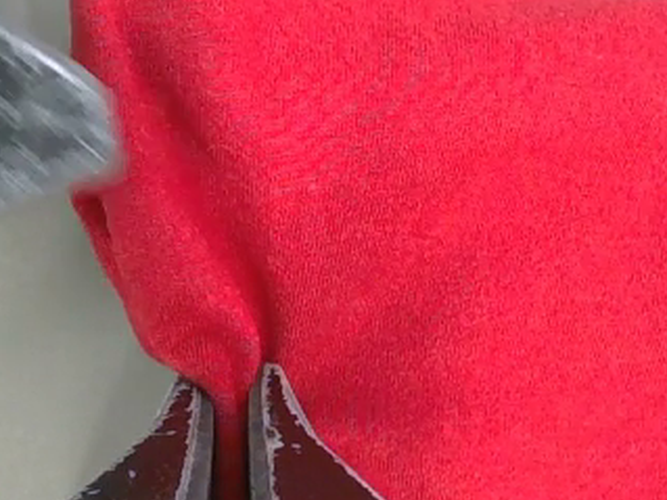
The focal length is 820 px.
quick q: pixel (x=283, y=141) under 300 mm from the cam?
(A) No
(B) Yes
B
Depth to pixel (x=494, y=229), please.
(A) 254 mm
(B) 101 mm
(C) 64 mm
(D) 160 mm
D
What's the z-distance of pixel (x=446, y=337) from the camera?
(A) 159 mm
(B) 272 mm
A
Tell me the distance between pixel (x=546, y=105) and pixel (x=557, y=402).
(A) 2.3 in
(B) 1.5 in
A
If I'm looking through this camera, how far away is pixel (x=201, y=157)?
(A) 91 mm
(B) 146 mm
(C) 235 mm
B
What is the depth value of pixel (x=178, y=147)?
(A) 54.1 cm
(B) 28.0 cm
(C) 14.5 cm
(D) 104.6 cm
C
